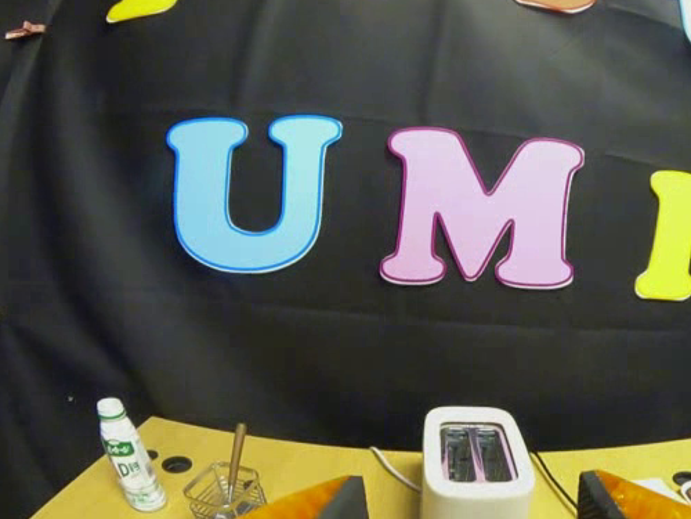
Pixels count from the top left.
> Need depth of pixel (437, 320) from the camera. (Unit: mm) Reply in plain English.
783 millimetres, roughly.
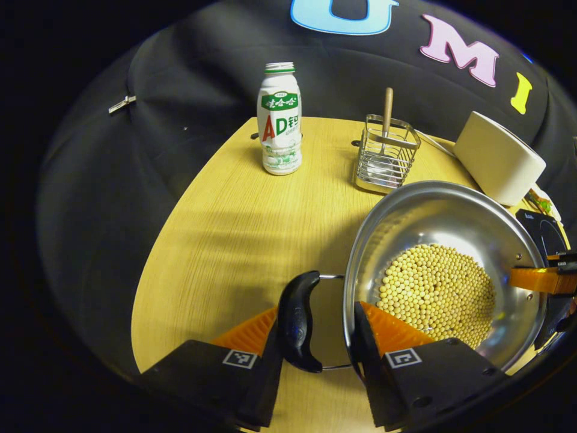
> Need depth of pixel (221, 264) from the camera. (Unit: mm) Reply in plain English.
195 millimetres, roughly.
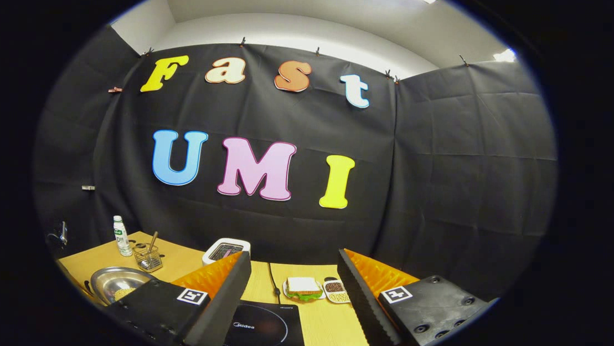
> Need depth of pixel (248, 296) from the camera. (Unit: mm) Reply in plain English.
445 millimetres, roughly.
